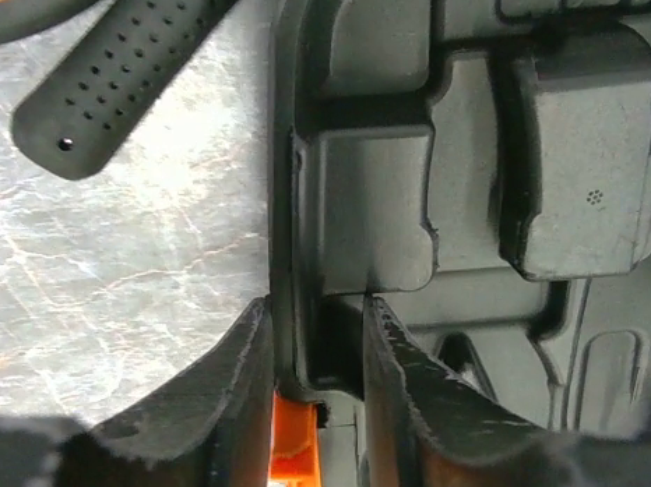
From the camera's view, which of right or left makes the statement 'the hammer handle near <147, 39> lies to the ___ of the orange latch near <292, 459>' true?
Left
Tearing strips off a print of this image starting at its top, which of the orange latch near <292, 459> or the hammer handle near <147, 39> is torn away first?
The hammer handle
If you subtract the horizontal image position of the orange latch near <292, 459> from that of the hammer handle near <147, 39>, measured from the left edge, is the result positive?
No
